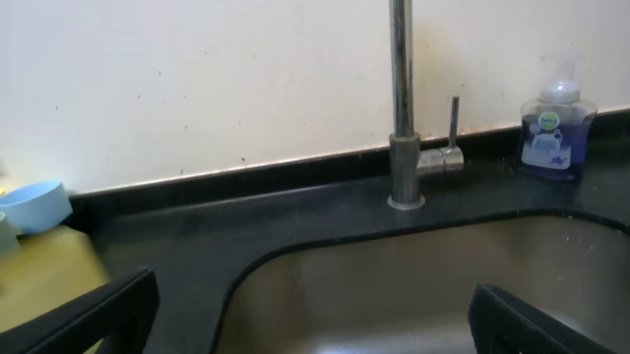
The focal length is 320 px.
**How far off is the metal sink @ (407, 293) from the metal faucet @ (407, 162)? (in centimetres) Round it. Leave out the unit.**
17

